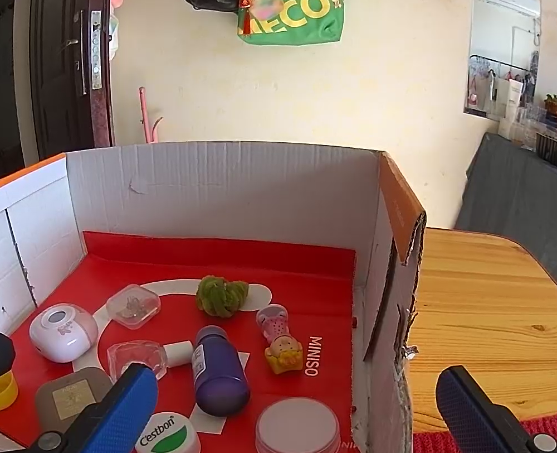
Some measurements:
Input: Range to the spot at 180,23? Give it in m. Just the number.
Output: 0.986
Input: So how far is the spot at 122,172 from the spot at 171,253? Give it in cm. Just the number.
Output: 7.8
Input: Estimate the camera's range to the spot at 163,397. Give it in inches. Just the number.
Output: 6.1
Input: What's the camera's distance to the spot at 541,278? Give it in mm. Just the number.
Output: 272
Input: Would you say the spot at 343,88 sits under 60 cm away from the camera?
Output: Nope
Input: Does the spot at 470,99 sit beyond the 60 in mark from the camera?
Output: Nope
